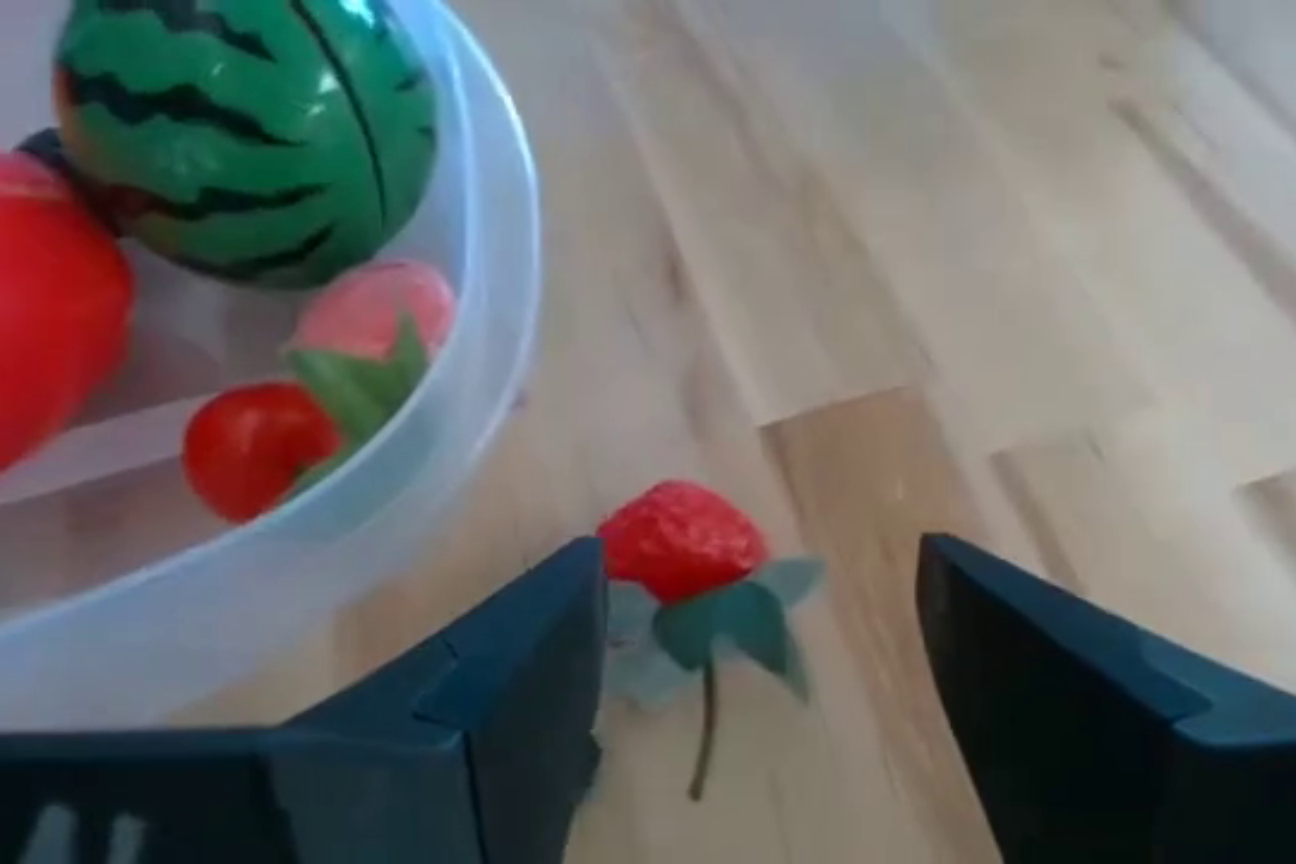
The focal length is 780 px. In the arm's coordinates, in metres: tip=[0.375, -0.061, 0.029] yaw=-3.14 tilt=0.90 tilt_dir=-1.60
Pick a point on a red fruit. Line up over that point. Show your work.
Red fruit: pixel (680, 538)
Spot straight below the gripper: (754, 620)
Offset right in the image ≈ -0.012 m
Offset up in the image ≈ 0.010 m
Image right, in the arm's axes = (cos(yaw), sin(yaw)) = (cos(-3.14), sin(-3.14)) = (-1.000, -0.002)
Image up, in the arm's axes = (-sin(yaw), cos(yaw)) = (0.002, -1.000)
Move = offset right * image right + offset up * image up = -0.012 * (-1.000, -0.002) + 0.010 * (0.002, -1.000) = (0.012, -0.010) m
Goal = tip + move = (0.375, -0.061) + (0.012, -0.010) = (0.387, -0.071) m
Length of the move = sqrt(0.012^2 + (-0.010)^2) = 0.016 m
Lined up before the move (within 0.02 m)? 0.016 < 0.02, so yes
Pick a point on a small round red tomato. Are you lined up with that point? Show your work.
Small round red tomato: pixel (260, 435)
Spot straight below the gripper: (754, 620)
Offset right in the image ≈ -0.081 m
Offset up in the image ≈ 0.025 m
Image right, in the arm's axes = (cos(yaw), sin(yaw)) = (cos(-3.14), sin(-3.14)) = (-1.000, -0.002)
Image up, in the arm's axes = (-sin(yaw), cos(yaw)) = (0.002, -1.000)
Move = offset right * image right + offset up * image up = -0.081 * (-1.000, -0.002) + 0.025 * (0.002, -1.000) = (0.081, -0.025) m
Goal = tip + move = (0.375, -0.061) + (0.081, -0.025) = (0.456, -0.086) m
Length of the move = sqrt(0.081^2 + (-0.025)^2) = 0.085 m
Lined up (within 0.02 m)? 0.085 >= 0.02, so no
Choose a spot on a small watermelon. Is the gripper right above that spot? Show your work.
Small watermelon: pixel (243, 106)
Spot straight below the gripper: (754, 620)
Offset right in the image ≈ -0.081 m
Offset up in the image ≈ 0.063 m
Image right, in the arm's axes = (cos(yaw), sin(yaw)) = (cos(-3.14), sin(-3.14)) = (-1.000, -0.002)
Image up, in the arm's axes = (-sin(yaw), cos(yaw)) = (0.002, -1.000)
Move = offset right * image right + offset up * image up = -0.081 * (-1.000, -0.002) + 0.063 * (0.002, -1.000) = (0.081, -0.063) m
Goal = tip + move = (0.375, -0.061) + (0.081, -0.063) = (0.456, -0.124) m
Length of the move = sqrt(0.081^2 + (-0.063)^2) = 0.103 m
Lined up (within 0.02 m)? 0.103 >= 0.02, so no
